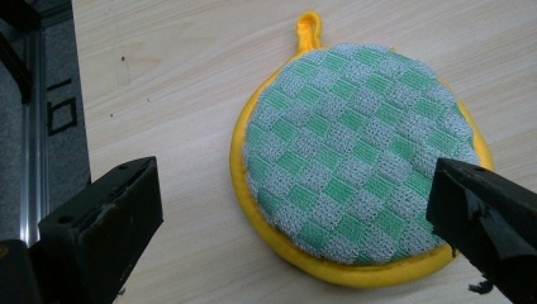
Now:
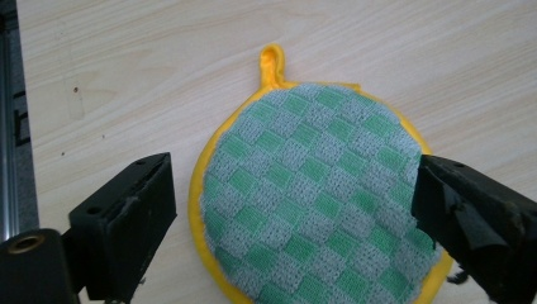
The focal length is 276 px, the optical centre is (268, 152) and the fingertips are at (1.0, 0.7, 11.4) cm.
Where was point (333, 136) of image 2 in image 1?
[371, 90]
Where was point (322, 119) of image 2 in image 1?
[360, 75]
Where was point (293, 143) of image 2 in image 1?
[332, 96]
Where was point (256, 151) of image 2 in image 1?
[297, 103]
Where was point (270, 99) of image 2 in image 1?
[309, 58]
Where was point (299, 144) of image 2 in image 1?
[337, 97]
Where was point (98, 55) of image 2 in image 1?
[143, 27]
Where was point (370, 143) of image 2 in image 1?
[407, 95]
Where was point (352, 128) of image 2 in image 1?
[389, 82]
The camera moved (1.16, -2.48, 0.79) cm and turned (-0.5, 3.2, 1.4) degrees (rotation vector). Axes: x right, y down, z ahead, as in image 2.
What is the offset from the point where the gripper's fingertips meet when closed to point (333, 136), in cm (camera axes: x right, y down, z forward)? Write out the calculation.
In image 1: (371, 90)
Lens distortion: small
Without the rotation = (371, 90) rotated by (0.5, -3.2, -1.4) degrees = (352, 86)
Shift in y = 86 - 136 = -50 px
Pixels from centre = 86 - 152 = -66 px
Depth = (focal length · move down - pixels from centre · move ahead) / shift = (276 · (-2.48) - (-66) · 0.79) / (-50) = (-684.48 - (-52.14)) / (-50) = -632.34 / (-50) = 12.6 cm
Right of the camera = (x - centre x) · depth / focal length = (333 - 268) · 12.6 / 276 = 3.0 cm
Down from the camera = (y - centre y) · depth / focal length = (136 - 152) · 12.6 / 276 = -0.7 cm
From the fingertips = (right, down, depth) - fingertips = (3.0, -0.7, 12.6) - (1.0, 0.7, 11.4) = (2.0, -1.4, 1.2) cm
Between the fingers? no
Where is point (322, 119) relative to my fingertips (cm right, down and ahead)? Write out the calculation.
In image 1: (360, 75)
Lens distortion: small
Without the rotation = (360, 75) rotated by (0.5, -3.2, -1.4) degrees = (341, 72)
Shift in y = 72 - 119 = -47 px
Pixels from centre = 72 - 152 = -80 px
Depth = (focal length · move down - pixels from centre · move ahead) / shift = (276 · (-2.48) - (-80) · 0.79) / (-47) = (-684.48 - (-63.2)) / (-47) = -621.28 / (-47) = 13.2 cm
Right of the camera = (x - centre x) · depth / focal length = (322 - 268) · 13.2 / 276 = 2.6 cm
Down from the camera = (y - centre y) · depth / focal length = (119 - 152) · 13.2 / 276 = -1.6 cm
From the fingertips = (right, down, depth) - fingertips = (2.6, -1.6, 13.2) - (1.0, 0.7, 11.4) = (1.6, -2.3, 1.8) cm
Between the fingers? no
